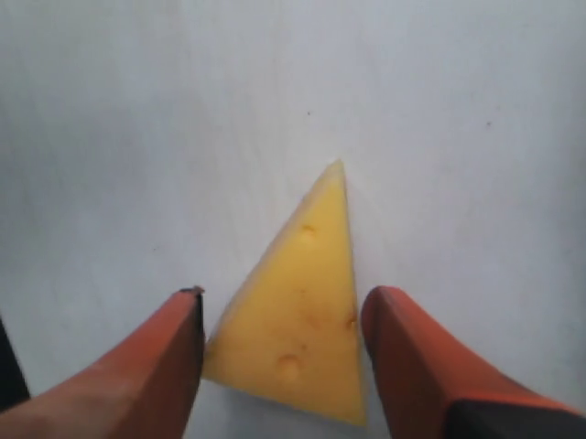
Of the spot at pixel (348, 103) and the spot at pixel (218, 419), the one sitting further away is the spot at pixel (218, 419).
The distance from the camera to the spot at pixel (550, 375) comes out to 5.8 inches.
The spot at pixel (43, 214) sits 6.2 inches from the camera.
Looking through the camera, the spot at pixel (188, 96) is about 5.6 inches away.
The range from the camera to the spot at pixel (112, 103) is 5.7 inches.
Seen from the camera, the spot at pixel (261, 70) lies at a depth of 5.4 inches.
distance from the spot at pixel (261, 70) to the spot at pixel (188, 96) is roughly 1.0 inches
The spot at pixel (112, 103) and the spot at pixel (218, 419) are 4.6 inches apart.
